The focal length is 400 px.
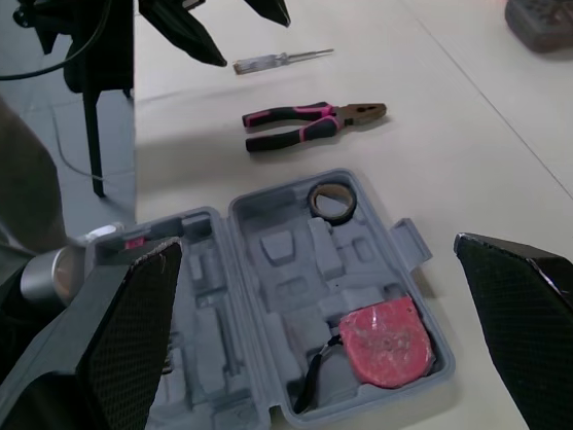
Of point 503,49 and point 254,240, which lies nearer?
point 254,240

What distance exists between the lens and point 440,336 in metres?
0.282

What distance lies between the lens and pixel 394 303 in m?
0.297

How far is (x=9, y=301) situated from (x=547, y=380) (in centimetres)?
44.8

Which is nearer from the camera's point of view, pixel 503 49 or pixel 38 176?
pixel 503 49

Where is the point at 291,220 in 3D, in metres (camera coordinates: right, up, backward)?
(0.005, -0.005, -0.359)

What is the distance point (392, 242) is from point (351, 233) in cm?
3.5

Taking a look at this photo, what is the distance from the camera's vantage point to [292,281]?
0.323 meters

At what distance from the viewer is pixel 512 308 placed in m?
0.079

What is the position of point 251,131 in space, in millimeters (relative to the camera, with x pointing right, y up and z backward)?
(-38, 91, -441)

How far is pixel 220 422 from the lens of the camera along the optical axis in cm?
26.2

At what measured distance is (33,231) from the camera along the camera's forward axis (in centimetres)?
90.4

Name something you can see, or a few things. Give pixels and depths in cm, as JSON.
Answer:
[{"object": "small screwdriver", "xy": [283, 60], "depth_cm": 50.6}]

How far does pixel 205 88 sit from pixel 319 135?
16.6 centimetres

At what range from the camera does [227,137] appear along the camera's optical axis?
43.9 centimetres

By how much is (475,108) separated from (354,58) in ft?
0.522

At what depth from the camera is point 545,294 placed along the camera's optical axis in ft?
0.227
